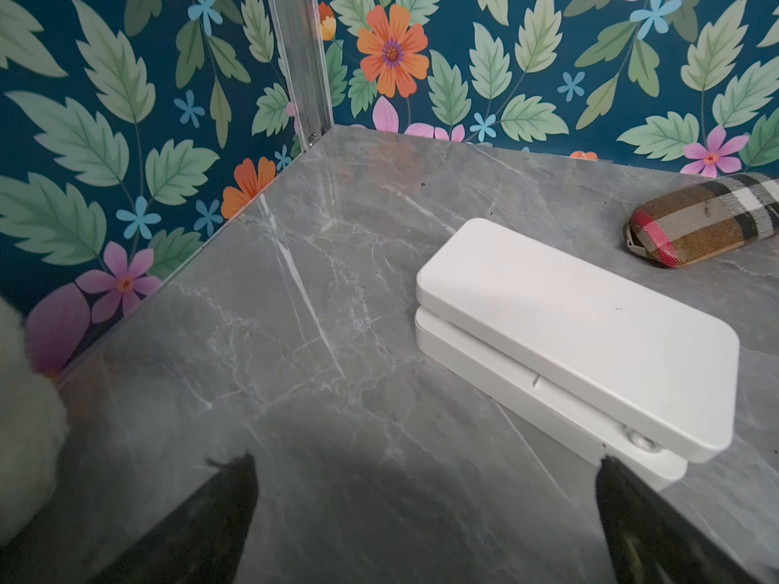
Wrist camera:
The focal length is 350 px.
A grasp on the shut white box requires a jaw opening of about 3 inches.
Between the shut white box and the checked roll, the one closer to the camera is the shut white box.
